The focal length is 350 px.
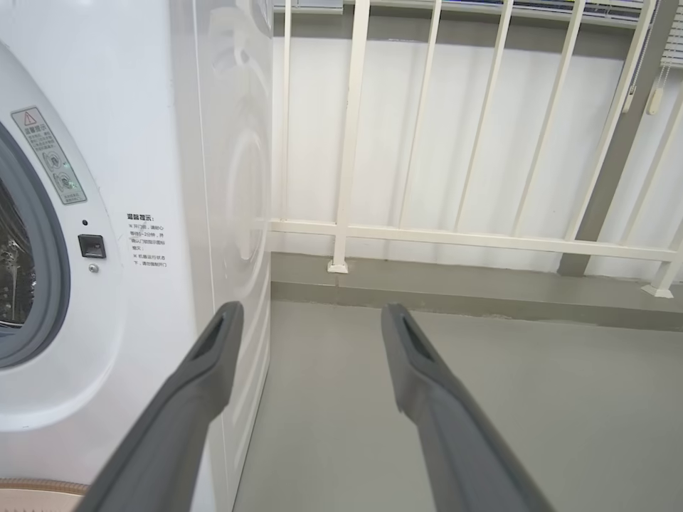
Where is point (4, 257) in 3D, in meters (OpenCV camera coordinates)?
(-0.662, -0.002, 0.605)

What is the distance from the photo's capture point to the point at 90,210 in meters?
0.29

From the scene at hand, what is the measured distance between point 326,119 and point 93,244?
1047mm

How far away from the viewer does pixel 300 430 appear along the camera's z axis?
0.69 metres

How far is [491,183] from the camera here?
138.9 centimetres

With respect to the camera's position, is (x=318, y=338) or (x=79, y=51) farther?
(x=318, y=338)

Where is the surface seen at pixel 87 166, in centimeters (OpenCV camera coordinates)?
(-21.4, -7.6, 27.6)

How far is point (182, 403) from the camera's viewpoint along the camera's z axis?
0.07 m

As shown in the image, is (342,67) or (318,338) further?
(342,67)

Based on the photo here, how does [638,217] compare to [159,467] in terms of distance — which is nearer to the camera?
[159,467]

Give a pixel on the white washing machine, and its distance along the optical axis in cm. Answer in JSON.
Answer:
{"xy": [159, 141], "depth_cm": 25.7}

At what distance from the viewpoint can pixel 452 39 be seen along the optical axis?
1236mm

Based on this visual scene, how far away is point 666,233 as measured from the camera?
4.496 ft

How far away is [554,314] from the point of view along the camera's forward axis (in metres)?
1.24

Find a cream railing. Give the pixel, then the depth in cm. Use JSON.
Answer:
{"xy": [486, 237], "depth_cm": 129.6}

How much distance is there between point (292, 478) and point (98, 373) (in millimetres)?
411

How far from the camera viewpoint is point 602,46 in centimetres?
126.5

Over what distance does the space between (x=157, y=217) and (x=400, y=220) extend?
3.422 feet

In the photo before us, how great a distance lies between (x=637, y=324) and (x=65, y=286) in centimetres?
159.6
